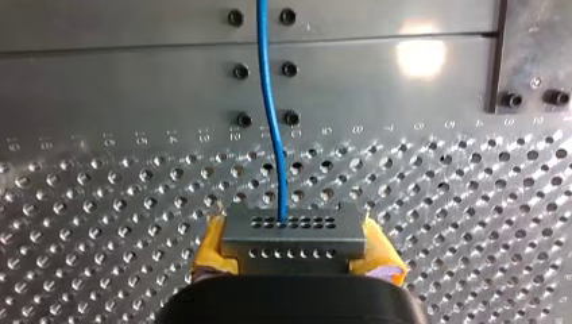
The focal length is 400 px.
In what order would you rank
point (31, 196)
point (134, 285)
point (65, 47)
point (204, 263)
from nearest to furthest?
point (204, 263), point (65, 47), point (31, 196), point (134, 285)

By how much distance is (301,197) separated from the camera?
0.920 ft

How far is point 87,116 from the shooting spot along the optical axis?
0.255 m

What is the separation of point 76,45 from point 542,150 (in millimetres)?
306

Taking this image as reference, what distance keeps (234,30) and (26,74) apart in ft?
0.421

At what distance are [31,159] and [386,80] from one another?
23.2 centimetres

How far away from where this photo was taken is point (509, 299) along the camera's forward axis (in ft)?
1.030

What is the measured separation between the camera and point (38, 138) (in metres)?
0.258

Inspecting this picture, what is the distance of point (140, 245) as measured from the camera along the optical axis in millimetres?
287

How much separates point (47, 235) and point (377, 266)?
0.253m

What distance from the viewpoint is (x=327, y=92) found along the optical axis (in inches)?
10.12

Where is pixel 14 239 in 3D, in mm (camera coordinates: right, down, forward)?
(-188, 45, 279)

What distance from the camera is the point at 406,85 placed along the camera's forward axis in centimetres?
25.8

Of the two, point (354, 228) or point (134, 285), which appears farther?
point (134, 285)

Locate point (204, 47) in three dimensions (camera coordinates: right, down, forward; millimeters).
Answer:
(-50, -76, 245)

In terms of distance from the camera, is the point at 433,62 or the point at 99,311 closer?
the point at 433,62

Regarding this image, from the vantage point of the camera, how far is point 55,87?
24.9cm

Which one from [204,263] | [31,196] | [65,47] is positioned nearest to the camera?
[204,263]

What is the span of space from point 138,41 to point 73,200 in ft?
0.376

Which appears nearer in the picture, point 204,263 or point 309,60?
point 204,263

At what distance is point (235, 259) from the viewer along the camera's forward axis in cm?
11.6

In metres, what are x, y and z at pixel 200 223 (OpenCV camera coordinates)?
(-0.061, 0.035, 0.282)

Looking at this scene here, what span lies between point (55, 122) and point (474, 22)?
265mm
